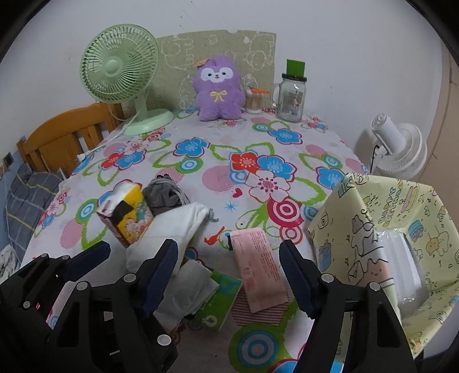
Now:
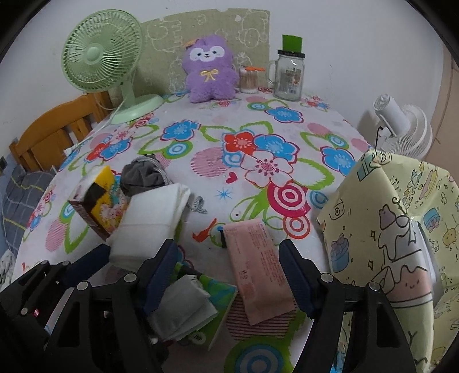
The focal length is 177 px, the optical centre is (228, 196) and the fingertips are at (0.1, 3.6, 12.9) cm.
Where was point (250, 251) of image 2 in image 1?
[252, 253]
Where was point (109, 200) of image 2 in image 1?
[135, 216]
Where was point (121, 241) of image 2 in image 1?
[140, 249]
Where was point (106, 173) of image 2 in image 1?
[135, 193]
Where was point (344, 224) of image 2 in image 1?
[328, 232]
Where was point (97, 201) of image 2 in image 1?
[124, 217]
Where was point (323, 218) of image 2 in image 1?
[313, 228]
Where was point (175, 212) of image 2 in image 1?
[191, 226]
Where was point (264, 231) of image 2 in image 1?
[264, 238]
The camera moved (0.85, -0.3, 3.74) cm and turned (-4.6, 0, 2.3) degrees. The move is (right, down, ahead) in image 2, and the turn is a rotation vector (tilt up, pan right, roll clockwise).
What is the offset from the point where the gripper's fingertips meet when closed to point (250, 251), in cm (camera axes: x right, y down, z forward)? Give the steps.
Match in image 1: (252, 253)
Lens distortion: small
With the camera's turn undone = (252, 253) rotated by (4.6, 0, -2.3) degrees = (253, 237)
Parallax in y = 237 - 251 = -14 px
Pixels from centre = 237 - 196 = 41 px
Depth = (focal length * move down - pixels from centre * move ahead) / parallax = (177 * (-0.3) - 41 * 3.74) / (-14) = (-53.1 - 153.34) / (-14) = -206.44 / (-14) = 14.7 cm
Right of the camera ≈ 2.0 cm
Down from the camera ≈ 4.7 cm
Offset = (right, down, depth) - fingertips = (2.0, 4.7, 14.7) - (0.1, 3.6, 12.9) = (1.9, 1.1, 1.8) cm
If I closed now, would that point be between the fingertips? maybe
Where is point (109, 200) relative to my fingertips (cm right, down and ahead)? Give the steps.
Match in image 1: (135, 216)
Lens distortion: too large to triangulate
Depth by eye ≈ 14.3 cm
Right of the camera ≈ -11.5 cm
Down from the camera ≈ 0.4 cm
Offset = (right, down, depth) - fingertips = (-11.5, 0.4, 14.3) - (0.1, 3.6, 12.9) = (-11.6, -3.2, 1.4) cm
If I closed now, would that point be between the fingertips? no
